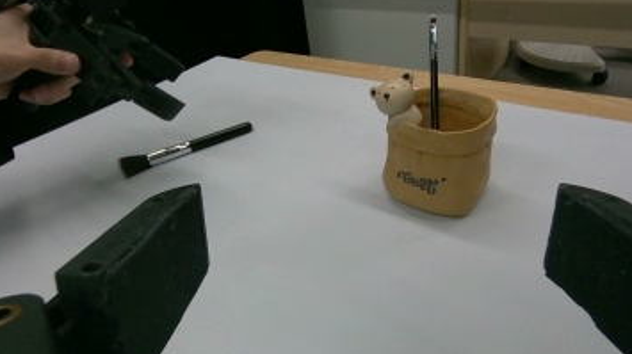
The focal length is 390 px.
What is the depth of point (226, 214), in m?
0.336
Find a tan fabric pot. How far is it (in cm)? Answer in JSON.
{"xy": [442, 153], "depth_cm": 26.1}
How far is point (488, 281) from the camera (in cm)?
24.4
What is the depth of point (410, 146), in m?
0.271
